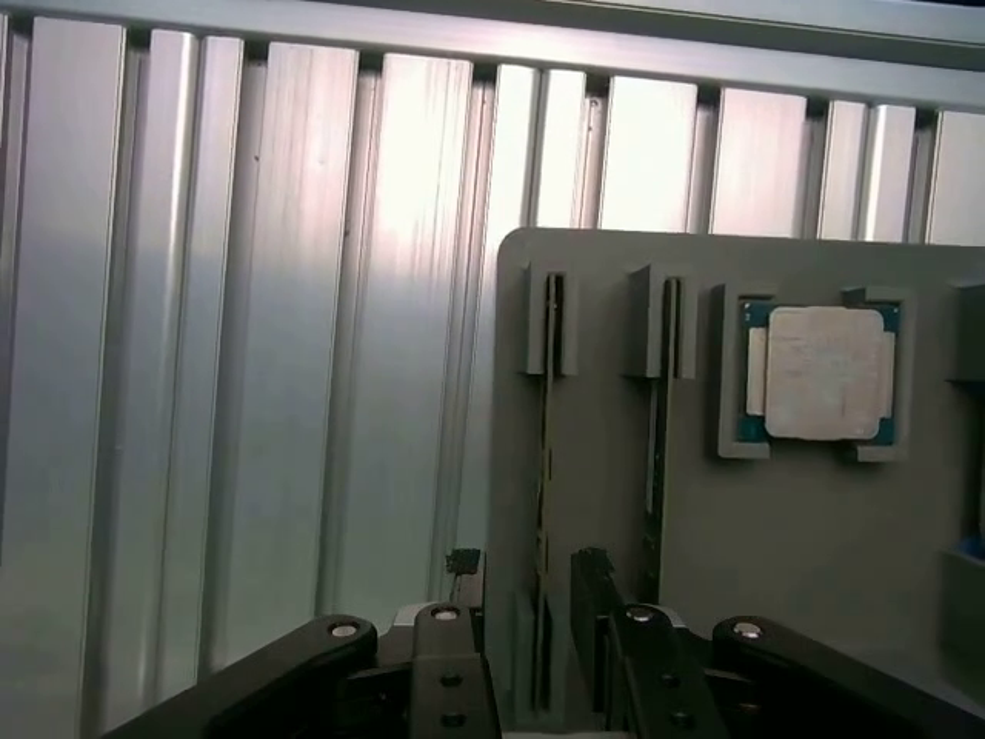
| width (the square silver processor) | 0.042 metres |
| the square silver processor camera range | 0.195 metres |
